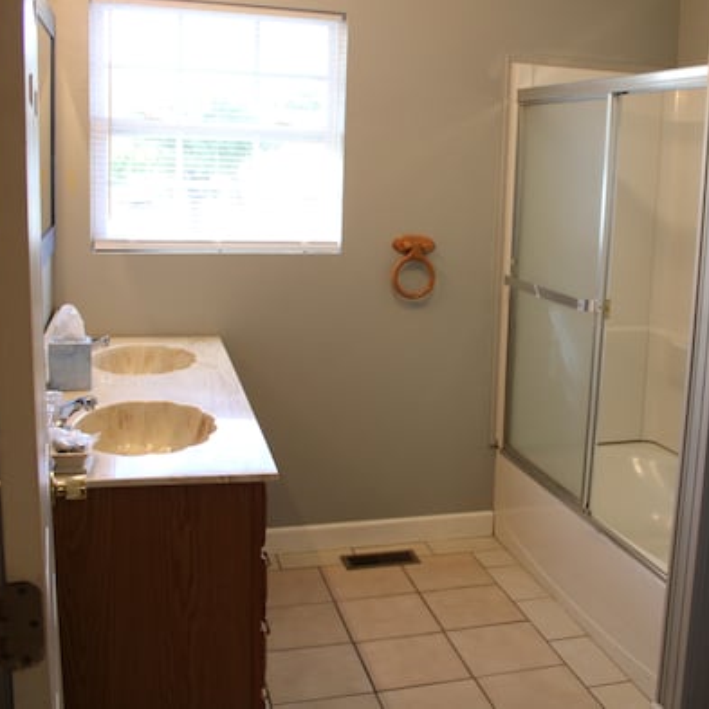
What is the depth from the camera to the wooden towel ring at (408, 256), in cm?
397.9
